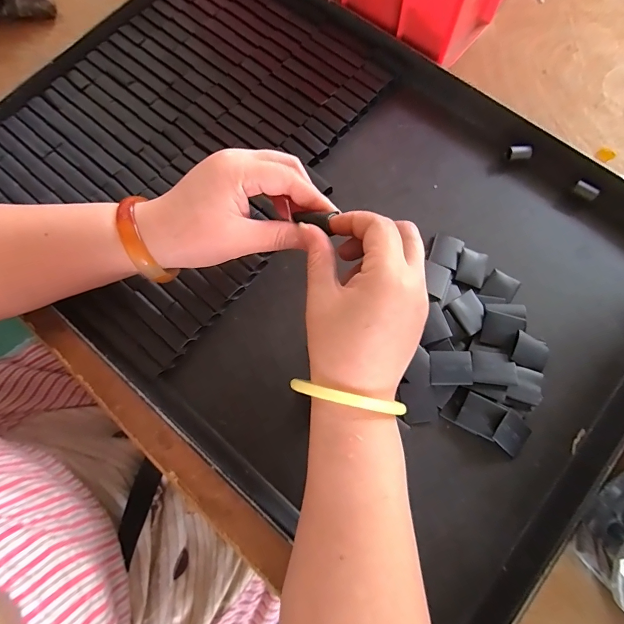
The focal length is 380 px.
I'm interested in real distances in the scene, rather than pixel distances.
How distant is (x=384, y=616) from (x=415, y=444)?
118 millimetres

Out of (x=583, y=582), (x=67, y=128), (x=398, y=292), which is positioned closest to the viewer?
(x=398, y=292)

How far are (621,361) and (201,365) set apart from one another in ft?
1.11

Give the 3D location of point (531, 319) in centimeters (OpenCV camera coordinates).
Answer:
(18.4, 0.6, 31.9)

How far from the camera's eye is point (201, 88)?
0.37 meters

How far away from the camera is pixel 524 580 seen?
25.5 cm

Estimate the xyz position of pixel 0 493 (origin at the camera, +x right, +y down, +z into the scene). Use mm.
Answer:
(-181, 105, 221)

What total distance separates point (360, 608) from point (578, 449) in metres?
0.21

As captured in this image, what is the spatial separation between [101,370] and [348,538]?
0.25 m

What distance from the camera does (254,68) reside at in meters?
0.38

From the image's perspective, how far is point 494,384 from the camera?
0.29 m

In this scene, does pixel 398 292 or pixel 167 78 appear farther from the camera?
pixel 167 78

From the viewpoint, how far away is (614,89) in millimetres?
382

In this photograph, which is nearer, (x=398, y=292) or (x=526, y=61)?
(x=398, y=292)

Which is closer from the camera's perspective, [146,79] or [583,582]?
[583,582]

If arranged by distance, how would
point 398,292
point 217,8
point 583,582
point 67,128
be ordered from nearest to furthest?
point 398,292 → point 583,582 → point 67,128 → point 217,8

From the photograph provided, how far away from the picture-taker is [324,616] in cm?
19.4

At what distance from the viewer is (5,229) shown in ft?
0.82

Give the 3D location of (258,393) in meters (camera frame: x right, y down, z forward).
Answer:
(-0.043, 0.066, 0.307)

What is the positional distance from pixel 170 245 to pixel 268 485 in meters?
0.19

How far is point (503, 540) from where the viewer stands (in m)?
0.28

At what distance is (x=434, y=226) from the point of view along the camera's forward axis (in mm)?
339

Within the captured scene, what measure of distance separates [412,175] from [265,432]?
10.42 inches
